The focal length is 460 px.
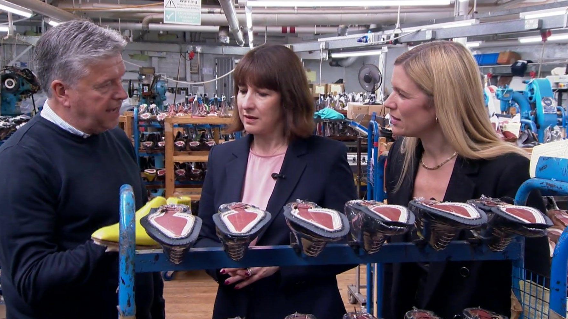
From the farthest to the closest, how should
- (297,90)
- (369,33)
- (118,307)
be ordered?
(369,33)
(297,90)
(118,307)

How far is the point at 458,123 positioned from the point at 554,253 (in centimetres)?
50

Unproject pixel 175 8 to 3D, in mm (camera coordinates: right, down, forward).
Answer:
(-1343, -1863, 5642)

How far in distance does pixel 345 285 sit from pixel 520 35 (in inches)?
223

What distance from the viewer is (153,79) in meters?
7.30

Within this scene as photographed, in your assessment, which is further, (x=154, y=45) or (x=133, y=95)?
(x=154, y=45)

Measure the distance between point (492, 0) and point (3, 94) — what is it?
29.2ft

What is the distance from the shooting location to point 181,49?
1184cm

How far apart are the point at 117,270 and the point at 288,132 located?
0.75 meters

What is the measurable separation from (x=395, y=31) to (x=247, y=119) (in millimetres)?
5211

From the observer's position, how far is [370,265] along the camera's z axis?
115 inches

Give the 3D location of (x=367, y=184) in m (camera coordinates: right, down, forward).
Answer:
(0.66, 0.20, 3.62)

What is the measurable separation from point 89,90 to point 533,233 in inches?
51.0

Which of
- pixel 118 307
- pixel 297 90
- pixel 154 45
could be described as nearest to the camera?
pixel 118 307

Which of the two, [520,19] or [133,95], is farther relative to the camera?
[133,95]

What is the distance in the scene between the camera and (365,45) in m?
6.73

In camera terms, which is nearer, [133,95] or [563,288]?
[563,288]

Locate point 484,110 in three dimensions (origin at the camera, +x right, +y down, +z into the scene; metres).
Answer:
(0.66, -0.16, 1.51)

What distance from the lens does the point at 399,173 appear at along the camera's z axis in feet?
5.56

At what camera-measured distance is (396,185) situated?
1.68 meters

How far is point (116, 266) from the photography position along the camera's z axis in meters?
1.46

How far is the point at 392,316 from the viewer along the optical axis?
1531 mm

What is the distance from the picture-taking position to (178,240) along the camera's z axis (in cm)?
95
